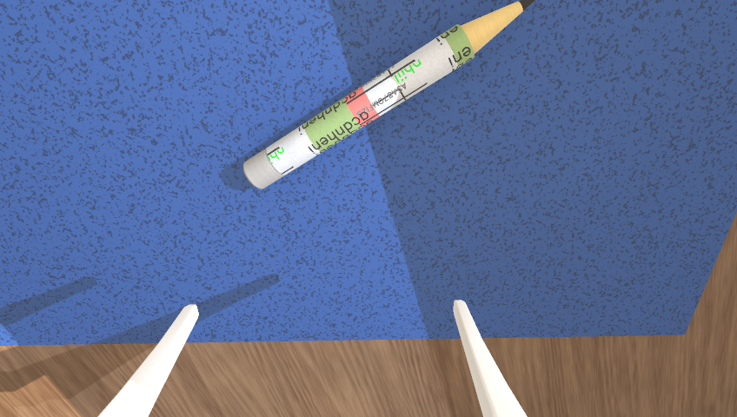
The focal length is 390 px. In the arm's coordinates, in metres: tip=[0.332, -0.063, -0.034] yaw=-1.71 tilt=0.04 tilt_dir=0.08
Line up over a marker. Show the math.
Marker: pixel (379, 95)
Going straight down, the gripper lands at: (338, 219)
Error right in the image: about 0.018 m
Error up in the image: about 0.059 m
Image right, in the arm's axes = (cos(yaw), sin(yaw)) = (cos(-1.71), sin(-1.71)) = (-0.139, -0.990)
Image up, in the arm's axes = (-sin(yaw), cos(yaw)) = (0.990, -0.139)
Move = error right * image right + error up * image up = 0.018 * (-0.139, -0.990) + 0.059 * (0.990, -0.139) = (0.056, -0.026) m
New position = tip + move = (0.332, -0.063) + (0.056, -0.026) = (0.388, -0.089) m
Distance to move = sqrt(0.056^2 + (-0.026)^2) = 0.062 m
Lined up before moving (within 0.02 m)? 0.062 >= 0.02, so no
